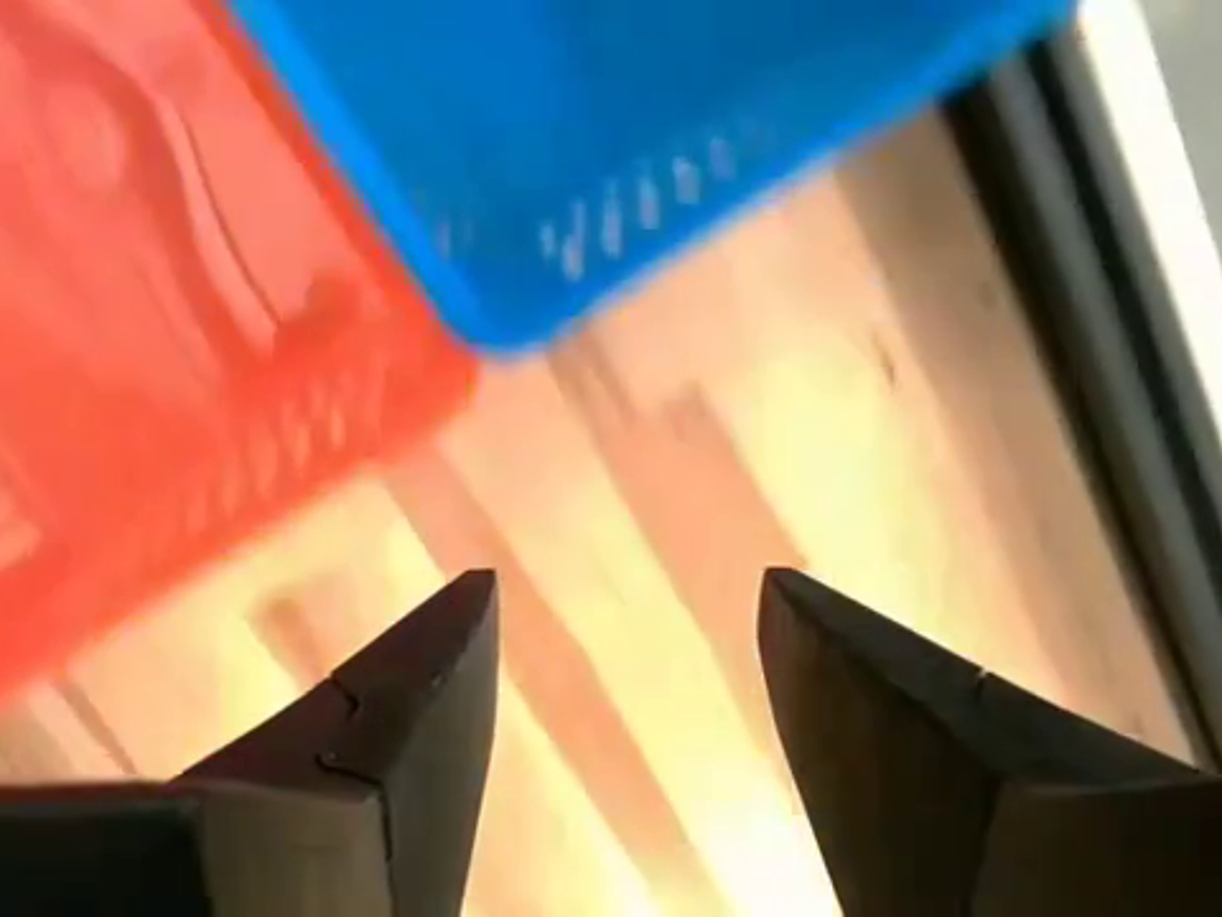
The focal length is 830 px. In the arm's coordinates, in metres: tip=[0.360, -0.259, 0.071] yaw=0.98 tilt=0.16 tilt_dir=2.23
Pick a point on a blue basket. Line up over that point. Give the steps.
Blue basket: at (551, 131)
Where the gripper would land: (591, 473)
Error right in the image ~ -0.009 m
Error up in the image ~ 0.070 m
Image right, in the arm's axes = (cos(yaw), sin(yaw)) = (cos(0.98), sin(0.98)) = (0.557, 0.830)
Image up, in the arm's axes = (-sin(yaw), cos(yaw)) = (-0.830, 0.557)
Move = error right * image right + error up * image up = -0.009 * (0.557, 0.830) + 0.070 * (-0.830, 0.557) = (-0.063, 0.032) m
New position = tip + move = (0.360, -0.259) + (-0.063, 0.032) = (0.297, -0.227) m
Distance to move = sqrt((-0.063)**2 + 0.032**2) = 0.071 m
Already lined up (within 0.02 m)? 0.071 >= 0.02, so no
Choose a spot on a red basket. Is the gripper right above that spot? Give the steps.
Red basket: at (85, 329)
Where the gripper would land: (591, 473)
Error right in the image ~ -0.103 m
Error up in the image ~ 0.032 m
Image right, in the arm's axes = (cos(yaw), sin(yaw)) = (cos(0.98), sin(0.98)) = (0.557, 0.830)
Image up, in the arm's axes = (-sin(yaw), cos(yaw)) = (-0.830, 0.557)
Move = error right * image right + error up * image up = -0.103 * (0.557, 0.830) + 0.032 * (-0.830, 0.557) = (-0.084, -0.068) m
New position = tip + move = (0.360, -0.259) + (-0.084, -0.068) = (0.276, -0.327) m
Distance to move = sqrt((-0.084)**2 + (-0.068)**2) = 0.108 m
Lined up (within 0.02 m)? 0.108 >= 0.02, so no
